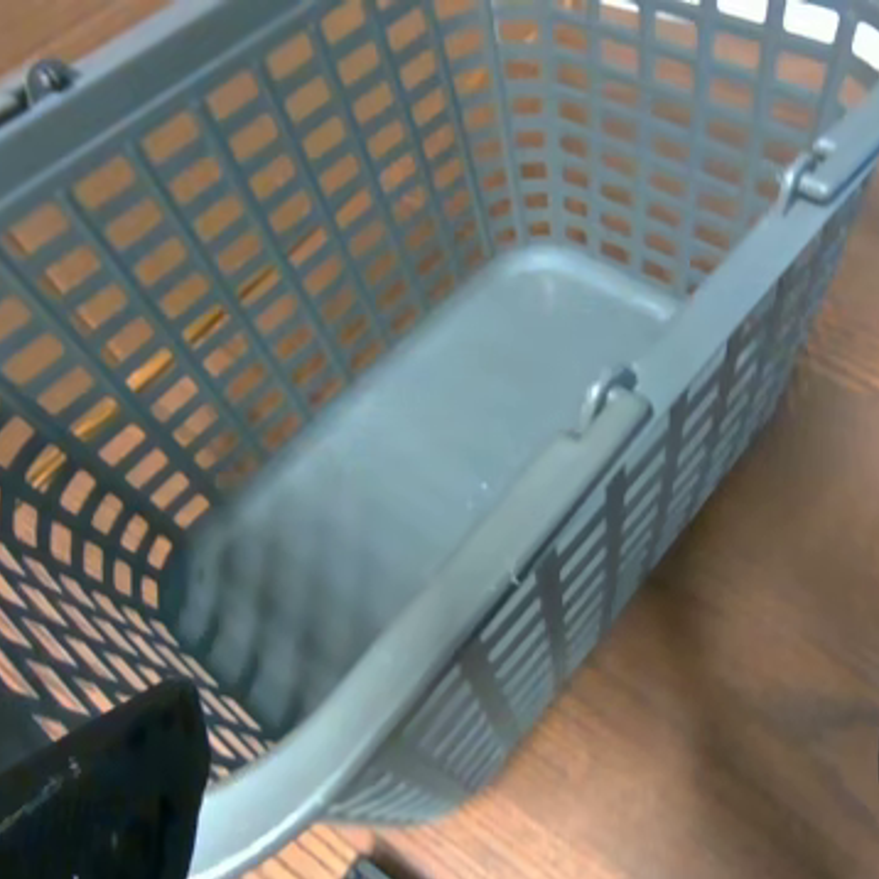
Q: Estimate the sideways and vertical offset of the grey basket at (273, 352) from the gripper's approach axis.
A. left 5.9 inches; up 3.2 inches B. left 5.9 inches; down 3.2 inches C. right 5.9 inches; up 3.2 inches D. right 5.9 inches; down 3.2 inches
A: B
